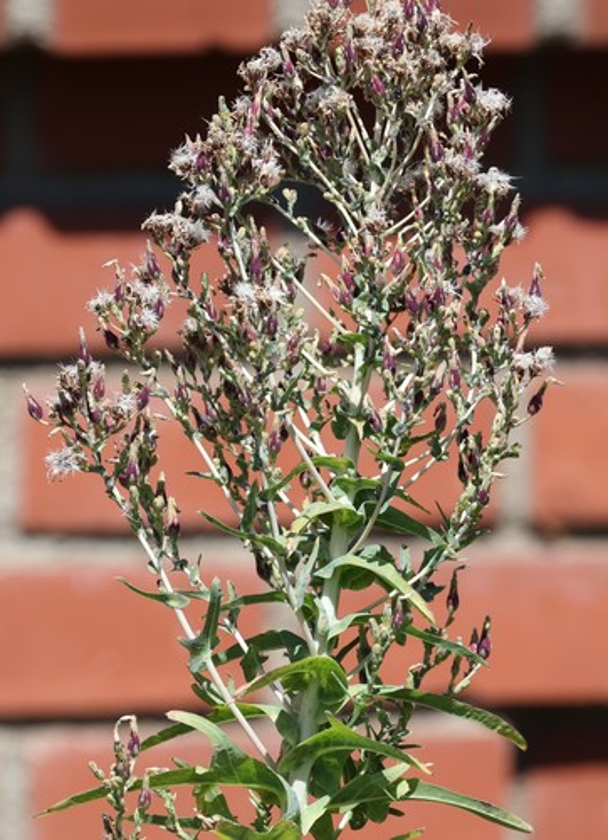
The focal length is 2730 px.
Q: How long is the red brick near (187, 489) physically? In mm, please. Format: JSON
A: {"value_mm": 205}
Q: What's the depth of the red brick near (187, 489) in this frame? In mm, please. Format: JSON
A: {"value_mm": 1179}
